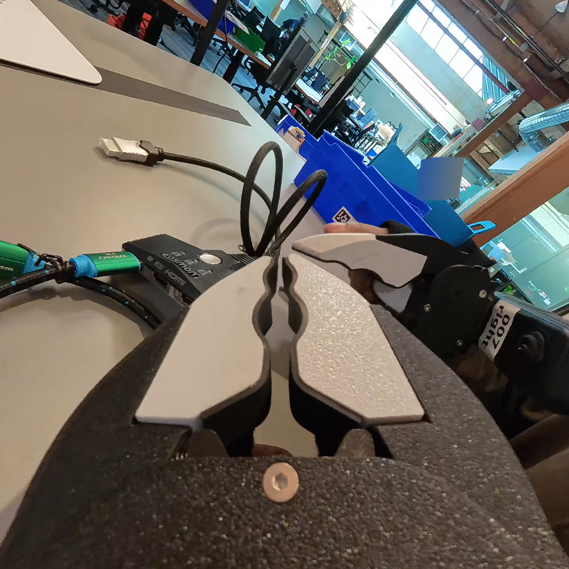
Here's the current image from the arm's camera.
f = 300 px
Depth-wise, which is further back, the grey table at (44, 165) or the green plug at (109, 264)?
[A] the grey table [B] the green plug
A

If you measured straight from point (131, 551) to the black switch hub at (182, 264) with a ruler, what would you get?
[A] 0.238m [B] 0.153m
B

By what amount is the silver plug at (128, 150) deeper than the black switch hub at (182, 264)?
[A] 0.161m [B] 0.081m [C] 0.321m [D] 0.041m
B

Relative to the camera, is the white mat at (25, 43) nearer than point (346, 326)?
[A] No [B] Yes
A

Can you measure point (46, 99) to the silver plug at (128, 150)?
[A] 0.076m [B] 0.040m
A

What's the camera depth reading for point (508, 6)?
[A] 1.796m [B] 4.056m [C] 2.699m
B

